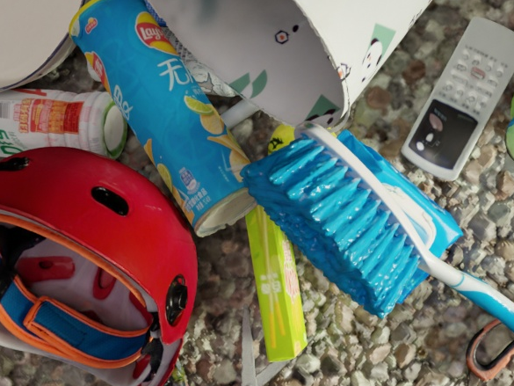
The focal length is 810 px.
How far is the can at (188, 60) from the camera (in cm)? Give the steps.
Edges: (89, 74), (236, 93)
True size ≈ 13.9 cm
Size in pixels = √((236 - 89)² + (93 - 74)²) = 148 px
Distance = focal length · true size / size in pixels = 810 · 13.9 / 148 = 76.1 cm
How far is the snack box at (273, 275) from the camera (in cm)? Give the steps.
Edges: (260, 206), (284, 361)
True size ≈ 13.9 cm
Size in pixels = √((284 - 260)² + (361 - 206)²) = 157 px
Distance = focal length · true size / size in pixels = 810 · 13.9 / 157 = 71.7 cm
